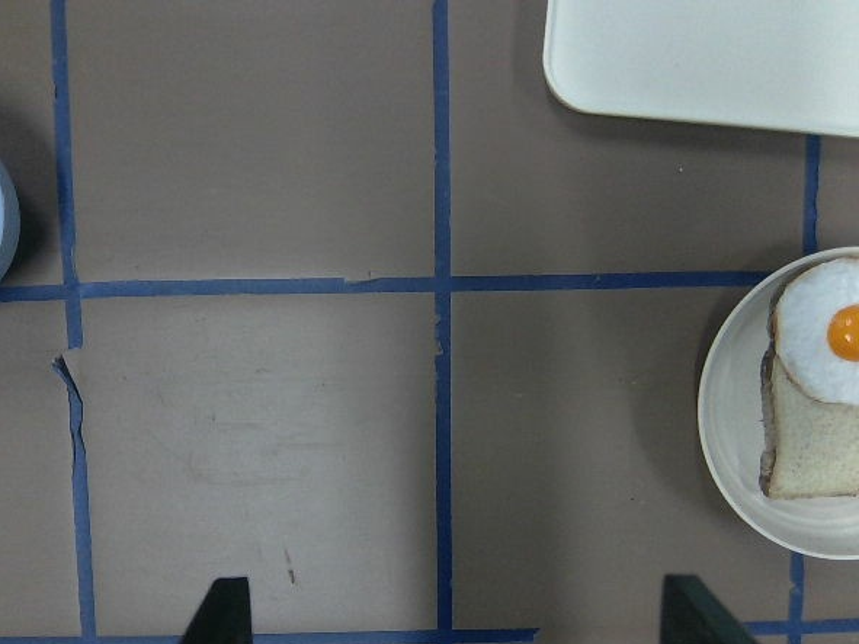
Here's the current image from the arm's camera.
Query: depth from camera for the plate at (819, 526)
No need to be exact. Reply in plain English.
Result: From the viewpoint of this photo, the plate at (819, 526) is 45 cm away.
Query: Relative to the TCP, is the plate at (819, 526) off to the right? Reply YES or NO.
Result: YES
